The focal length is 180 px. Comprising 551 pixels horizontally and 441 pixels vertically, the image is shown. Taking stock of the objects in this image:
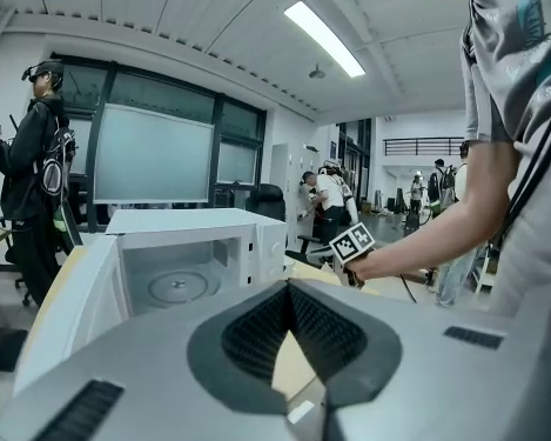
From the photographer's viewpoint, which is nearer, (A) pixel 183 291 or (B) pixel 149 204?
(A) pixel 183 291

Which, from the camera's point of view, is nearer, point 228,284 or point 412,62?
point 228,284

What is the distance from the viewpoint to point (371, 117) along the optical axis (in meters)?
2.776

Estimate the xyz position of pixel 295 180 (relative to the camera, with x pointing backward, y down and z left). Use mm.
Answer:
(-2975, -687, -342)

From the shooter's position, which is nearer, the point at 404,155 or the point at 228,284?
the point at 228,284

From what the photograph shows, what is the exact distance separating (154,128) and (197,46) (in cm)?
128.9

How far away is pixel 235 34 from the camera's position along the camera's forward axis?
1.408 metres

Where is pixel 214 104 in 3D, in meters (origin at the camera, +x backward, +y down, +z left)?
(-2.533, -1.933, 1.076)

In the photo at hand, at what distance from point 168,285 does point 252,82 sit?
307.3cm

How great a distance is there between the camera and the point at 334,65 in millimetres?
1842

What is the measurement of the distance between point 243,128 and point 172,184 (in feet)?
5.311

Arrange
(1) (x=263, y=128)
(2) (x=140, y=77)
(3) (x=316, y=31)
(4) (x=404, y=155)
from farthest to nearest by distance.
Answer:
(4) (x=404, y=155) > (1) (x=263, y=128) > (2) (x=140, y=77) > (3) (x=316, y=31)

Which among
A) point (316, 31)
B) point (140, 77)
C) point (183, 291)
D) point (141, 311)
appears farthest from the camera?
point (140, 77)

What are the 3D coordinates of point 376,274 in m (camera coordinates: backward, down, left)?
(-0.381, 0.135, -0.235)

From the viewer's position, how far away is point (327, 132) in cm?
402.8

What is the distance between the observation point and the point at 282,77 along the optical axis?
2.302 m

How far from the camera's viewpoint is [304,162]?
10.002ft

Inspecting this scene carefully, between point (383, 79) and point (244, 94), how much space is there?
230.1 cm

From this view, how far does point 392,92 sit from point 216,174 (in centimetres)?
317.4

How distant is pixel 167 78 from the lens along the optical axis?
6.152 ft

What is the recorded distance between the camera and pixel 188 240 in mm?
379

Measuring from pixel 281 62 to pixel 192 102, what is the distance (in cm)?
152.9

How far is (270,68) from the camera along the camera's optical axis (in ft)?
6.888
